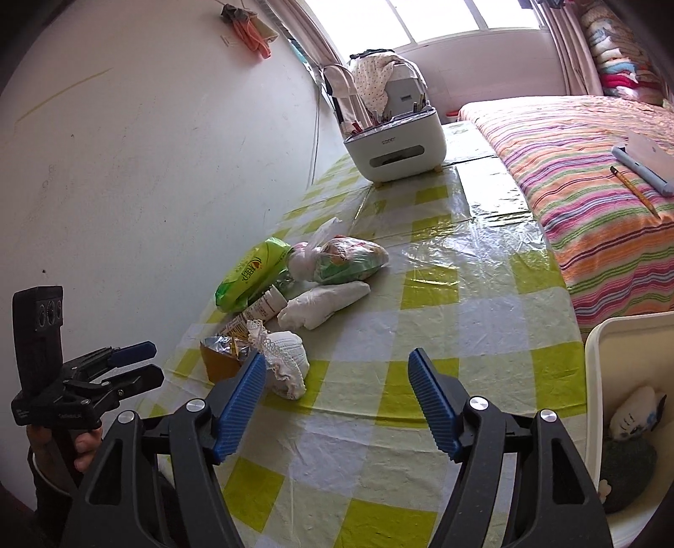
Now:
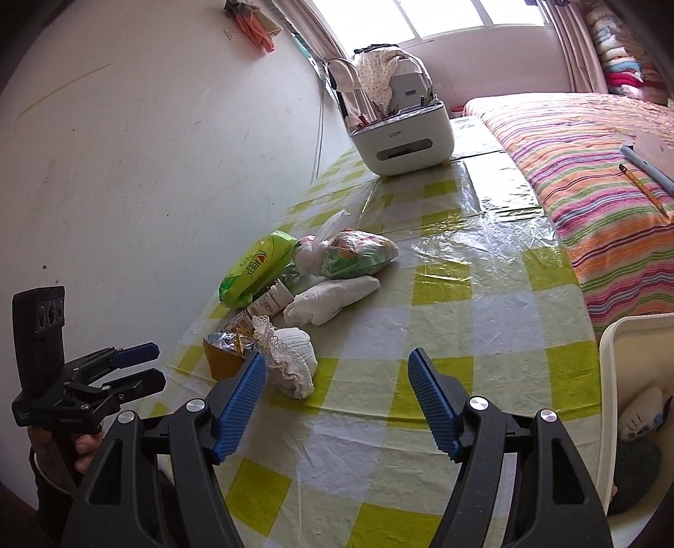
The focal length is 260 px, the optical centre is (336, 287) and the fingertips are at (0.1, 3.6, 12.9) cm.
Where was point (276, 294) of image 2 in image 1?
[270, 299]
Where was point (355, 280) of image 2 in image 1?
[346, 285]
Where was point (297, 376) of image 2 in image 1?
[289, 378]
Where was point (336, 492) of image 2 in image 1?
[326, 489]
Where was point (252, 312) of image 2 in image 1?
[247, 316]
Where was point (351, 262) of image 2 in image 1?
[342, 268]
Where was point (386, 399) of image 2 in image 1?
[375, 399]
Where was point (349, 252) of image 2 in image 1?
[340, 258]
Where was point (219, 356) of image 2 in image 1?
[215, 359]
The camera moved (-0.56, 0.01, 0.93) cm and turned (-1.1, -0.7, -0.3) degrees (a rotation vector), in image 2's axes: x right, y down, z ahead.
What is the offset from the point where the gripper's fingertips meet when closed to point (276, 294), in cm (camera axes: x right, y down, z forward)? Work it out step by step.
Match in image 1: (270, 299)
Lens distortion: small
Without the rotation = (270, 299) rotated by (1.1, 0.7, 0.3) degrees = (273, 294)
Disparity in x = 273 − 276 = -3 px, too small to triangulate
Estimated depth ≈ 30.4 cm
Right of the camera ≈ -7.2 cm
Down from the camera ≈ 0.8 cm
From the fingertips = (right, down, depth) − fingertips = (-7.2, 0.8, 30.4) − (0.1, 3.6, 12.9) = (-7.3, -2.8, 17.5) cm
Would the fingertips close on that exact spot? no
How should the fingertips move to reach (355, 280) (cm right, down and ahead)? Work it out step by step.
Match in image 1: (346, 285)
Lens distortion: small
Without the rotation = (346, 285) rotated by (1.1, 0.7, 0.3) degrees = (349, 280)
Disparity in x = 349 − 355 = -6 px, too small to triangulate
Estimated depth ≈ 25.7 cm
Right of the camera = (x − centre x) × depth / focal length = (355 − 336) × 25.7 / 260 = 1.9 cm
Down from the camera = (y − centre y) × depth / focal length = (280 − 287) × 25.7 / 260 = -0.7 cm
From the fingertips = (right, down, depth) − fingertips = (1.9, -0.7, 25.7) − (0.1, 3.6, 12.9) = (1.8, -4.3, 12.8) cm
Would the fingertips close on that exact spot? no
